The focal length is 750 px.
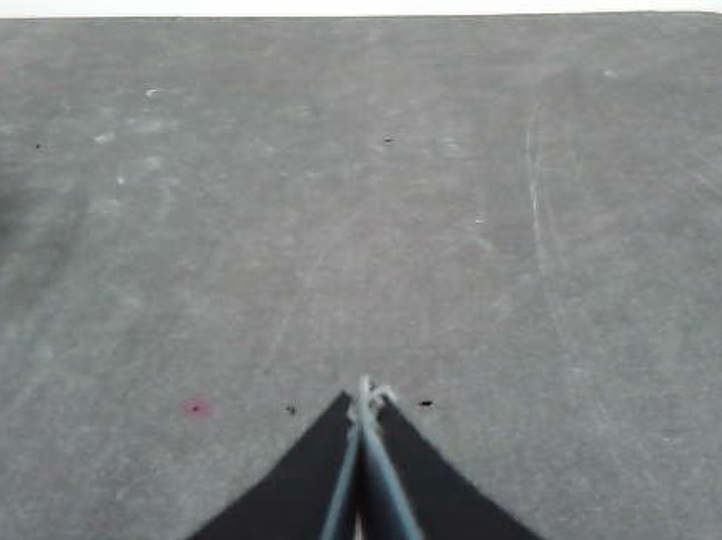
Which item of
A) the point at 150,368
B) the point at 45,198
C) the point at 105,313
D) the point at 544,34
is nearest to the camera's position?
the point at 150,368

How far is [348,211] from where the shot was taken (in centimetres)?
41.6

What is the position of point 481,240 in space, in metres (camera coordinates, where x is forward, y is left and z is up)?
(0.393, -0.063, 0.016)

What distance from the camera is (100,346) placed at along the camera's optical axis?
0.322 meters

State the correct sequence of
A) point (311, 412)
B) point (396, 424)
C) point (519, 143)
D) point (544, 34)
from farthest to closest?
point (544, 34), point (519, 143), point (311, 412), point (396, 424)

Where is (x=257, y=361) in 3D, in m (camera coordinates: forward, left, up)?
(0.315, 0.044, -0.038)

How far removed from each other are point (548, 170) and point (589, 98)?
12.6 cm

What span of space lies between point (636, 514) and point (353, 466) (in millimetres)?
183

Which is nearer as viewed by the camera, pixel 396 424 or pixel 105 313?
pixel 396 424

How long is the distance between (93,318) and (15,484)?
9.2 centimetres

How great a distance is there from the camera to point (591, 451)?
275 mm

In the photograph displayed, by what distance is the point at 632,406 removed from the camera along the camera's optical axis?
0.293 metres

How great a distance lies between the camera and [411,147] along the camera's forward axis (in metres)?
0.486

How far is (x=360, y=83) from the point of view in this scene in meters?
0.576

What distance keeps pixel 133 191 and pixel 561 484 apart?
11.36 inches

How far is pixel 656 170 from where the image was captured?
45.7 cm

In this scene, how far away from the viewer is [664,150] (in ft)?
1.581

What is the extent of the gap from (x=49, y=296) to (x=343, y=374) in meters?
0.146

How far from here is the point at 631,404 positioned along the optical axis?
294 mm

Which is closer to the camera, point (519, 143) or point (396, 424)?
point (396, 424)

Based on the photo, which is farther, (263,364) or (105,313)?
(105,313)

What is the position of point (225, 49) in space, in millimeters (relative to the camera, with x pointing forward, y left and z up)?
(640, 115, 189)

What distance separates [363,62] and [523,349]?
366mm
